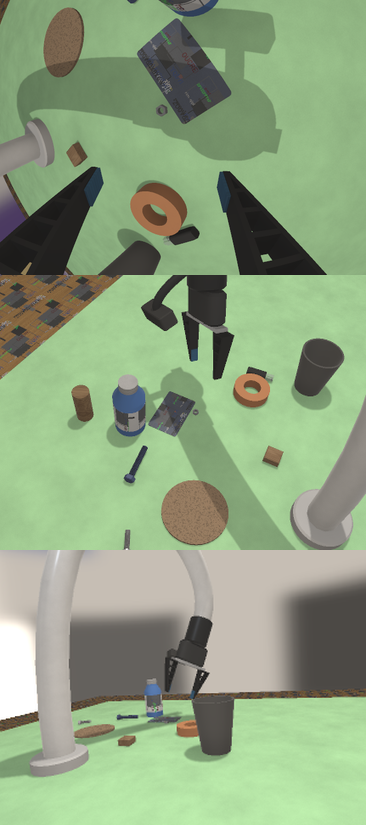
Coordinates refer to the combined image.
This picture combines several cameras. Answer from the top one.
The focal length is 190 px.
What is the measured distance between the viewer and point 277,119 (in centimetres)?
14.3

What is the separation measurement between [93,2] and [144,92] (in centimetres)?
13.6

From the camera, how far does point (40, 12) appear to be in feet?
0.664

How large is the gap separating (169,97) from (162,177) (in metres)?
0.087

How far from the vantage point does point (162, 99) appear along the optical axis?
6.86 inches

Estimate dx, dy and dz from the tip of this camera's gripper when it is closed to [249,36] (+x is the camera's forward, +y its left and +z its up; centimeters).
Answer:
(1.9, -7.0, 10.7)

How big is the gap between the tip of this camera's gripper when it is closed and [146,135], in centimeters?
8.8

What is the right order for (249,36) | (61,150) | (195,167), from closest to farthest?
(249,36) → (195,167) → (61,150)

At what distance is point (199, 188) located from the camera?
0.189m

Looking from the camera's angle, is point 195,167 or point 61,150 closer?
point 195,167

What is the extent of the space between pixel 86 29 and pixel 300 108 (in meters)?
0.247

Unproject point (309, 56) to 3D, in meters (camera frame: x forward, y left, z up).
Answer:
(0.118, -0.103, 0.065)

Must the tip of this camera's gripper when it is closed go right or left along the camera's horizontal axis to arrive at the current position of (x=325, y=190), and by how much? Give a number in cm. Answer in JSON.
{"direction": "right", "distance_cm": 15.6}

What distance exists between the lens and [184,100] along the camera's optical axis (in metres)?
0.166

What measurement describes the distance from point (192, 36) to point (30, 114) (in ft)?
1.102

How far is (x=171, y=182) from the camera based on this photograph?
0.199 metres

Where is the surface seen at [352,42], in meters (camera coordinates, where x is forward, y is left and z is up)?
(0.097, -0.144, 0.080)

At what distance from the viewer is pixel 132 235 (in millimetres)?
258

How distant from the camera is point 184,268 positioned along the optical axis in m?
0.243

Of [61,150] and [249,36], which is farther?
[61,150]

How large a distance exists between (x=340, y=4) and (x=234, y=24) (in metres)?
0.103

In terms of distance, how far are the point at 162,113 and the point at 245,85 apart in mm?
81

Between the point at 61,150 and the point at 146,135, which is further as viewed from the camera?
the point at 61,150

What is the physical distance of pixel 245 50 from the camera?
0.446ft

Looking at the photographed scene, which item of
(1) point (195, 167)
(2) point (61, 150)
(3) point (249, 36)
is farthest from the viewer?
(2) point (61, 150)

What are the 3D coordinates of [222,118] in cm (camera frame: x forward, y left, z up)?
(16.0, -3.4, 1.7)
